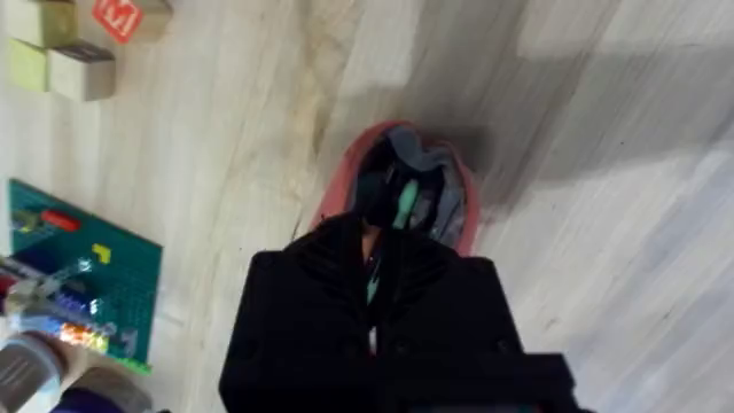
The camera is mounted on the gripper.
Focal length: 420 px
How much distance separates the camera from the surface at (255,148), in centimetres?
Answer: It's roughly 32.0 cm from the lens.
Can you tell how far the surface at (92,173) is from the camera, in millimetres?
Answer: 368 mm or so.
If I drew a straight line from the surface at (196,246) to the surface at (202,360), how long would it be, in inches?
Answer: approx 5.4 in
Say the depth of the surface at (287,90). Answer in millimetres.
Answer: Estimated at 296 mm.
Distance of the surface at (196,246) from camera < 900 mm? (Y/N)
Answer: Y
